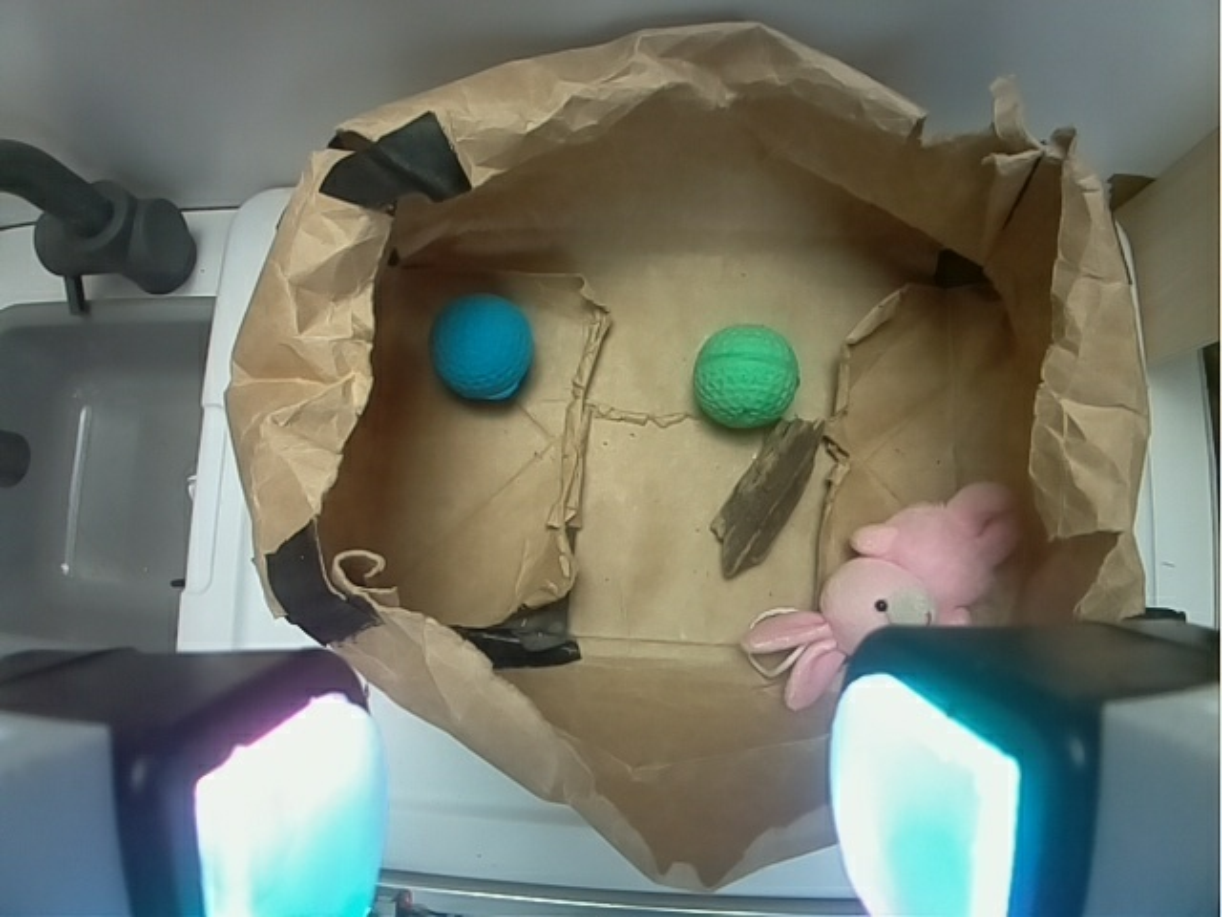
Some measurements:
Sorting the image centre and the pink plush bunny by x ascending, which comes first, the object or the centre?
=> the centre
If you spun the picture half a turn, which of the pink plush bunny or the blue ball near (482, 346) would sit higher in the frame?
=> the pink plush bunny
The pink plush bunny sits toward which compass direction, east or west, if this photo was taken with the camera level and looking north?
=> east
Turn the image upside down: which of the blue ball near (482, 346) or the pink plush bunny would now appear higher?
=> the pink plush bunny
